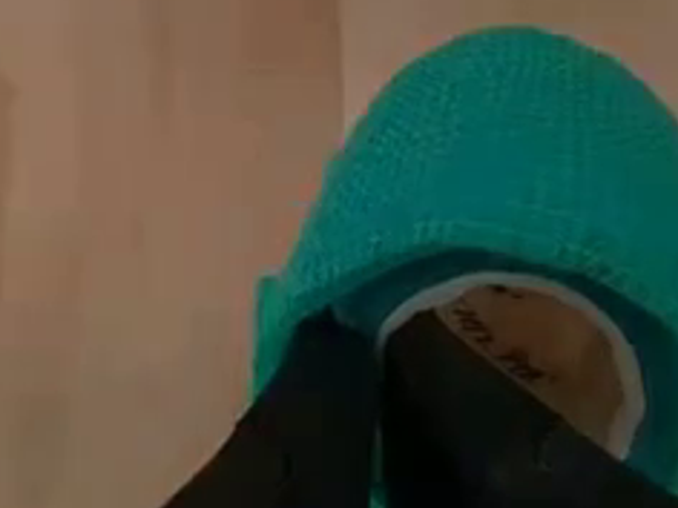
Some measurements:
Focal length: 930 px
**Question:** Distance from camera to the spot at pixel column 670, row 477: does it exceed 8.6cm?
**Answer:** Yes.

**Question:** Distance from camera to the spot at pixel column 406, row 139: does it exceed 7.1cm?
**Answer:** Yes.

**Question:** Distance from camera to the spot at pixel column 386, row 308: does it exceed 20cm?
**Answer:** No.

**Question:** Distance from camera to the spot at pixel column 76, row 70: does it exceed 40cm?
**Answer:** No.

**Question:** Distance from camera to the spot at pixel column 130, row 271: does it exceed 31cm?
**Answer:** No.

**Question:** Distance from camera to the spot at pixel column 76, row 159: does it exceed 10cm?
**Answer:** Yes.

